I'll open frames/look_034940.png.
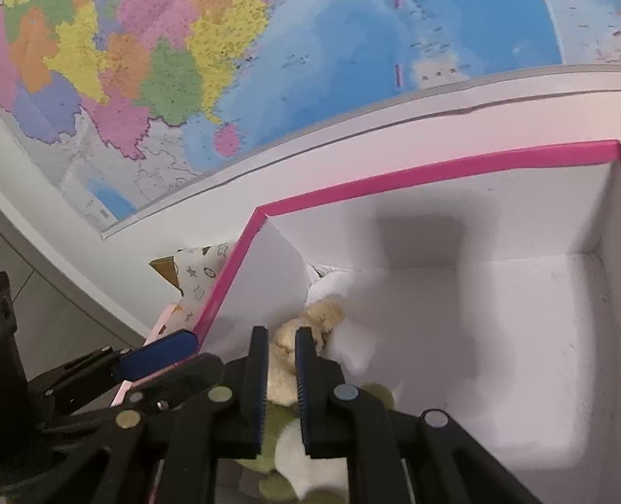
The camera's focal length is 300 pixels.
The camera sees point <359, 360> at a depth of 9 in.
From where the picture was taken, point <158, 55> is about 7 in away.
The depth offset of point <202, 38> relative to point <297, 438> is 1 in.
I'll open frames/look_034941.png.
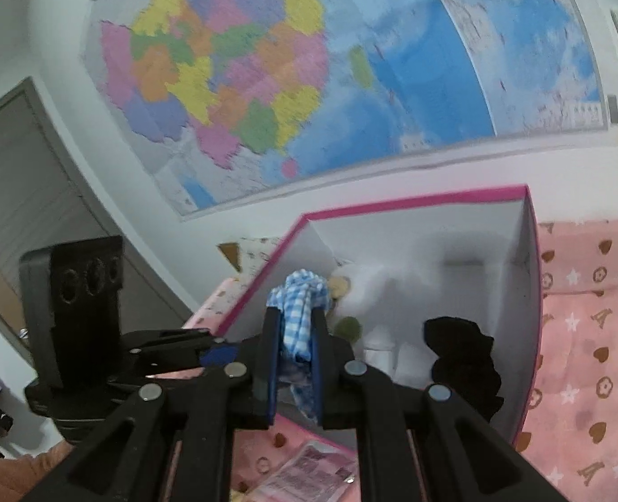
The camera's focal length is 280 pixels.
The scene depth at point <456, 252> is 11 in.
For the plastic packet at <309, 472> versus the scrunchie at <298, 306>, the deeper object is the plastic packet.
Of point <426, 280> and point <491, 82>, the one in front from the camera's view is point <491, 82>.
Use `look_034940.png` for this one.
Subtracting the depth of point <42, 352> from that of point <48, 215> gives -8 in.
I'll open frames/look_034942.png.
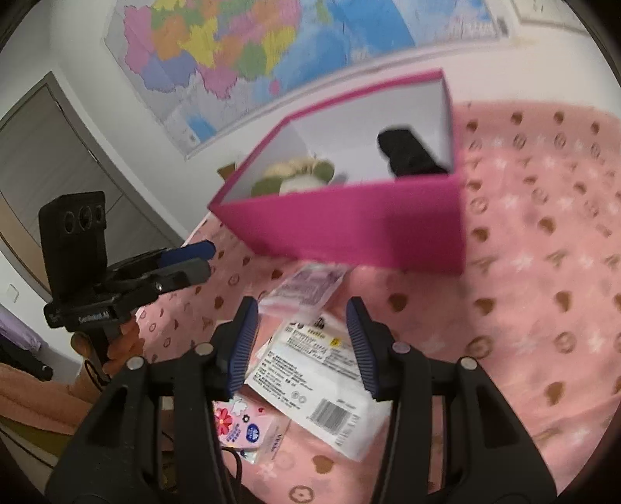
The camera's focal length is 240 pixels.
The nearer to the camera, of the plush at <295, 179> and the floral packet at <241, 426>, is the floral packet.
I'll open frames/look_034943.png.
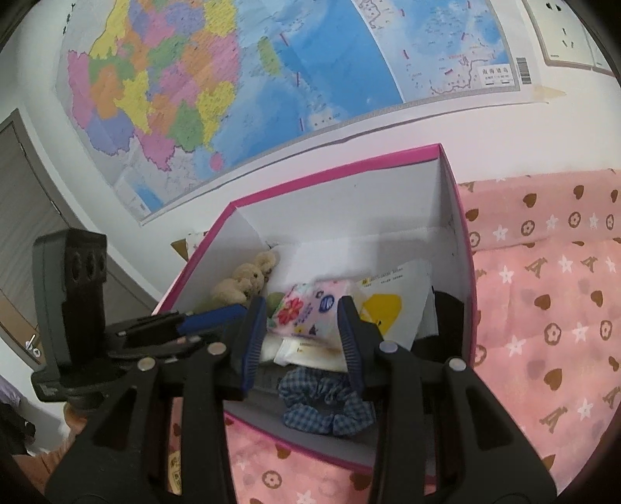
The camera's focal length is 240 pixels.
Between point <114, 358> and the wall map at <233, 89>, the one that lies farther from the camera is the wall map at <233, 89>.
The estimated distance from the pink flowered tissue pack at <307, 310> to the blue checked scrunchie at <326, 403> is 3 in.
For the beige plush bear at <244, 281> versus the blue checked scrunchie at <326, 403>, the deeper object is the beige plush bear.
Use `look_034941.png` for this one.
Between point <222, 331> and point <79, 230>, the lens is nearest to point <222, 331>.
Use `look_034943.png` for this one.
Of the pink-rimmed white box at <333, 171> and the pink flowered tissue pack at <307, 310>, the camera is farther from the pink-rimmed white box.
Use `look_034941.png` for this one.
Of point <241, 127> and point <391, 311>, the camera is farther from point <241, 127>.
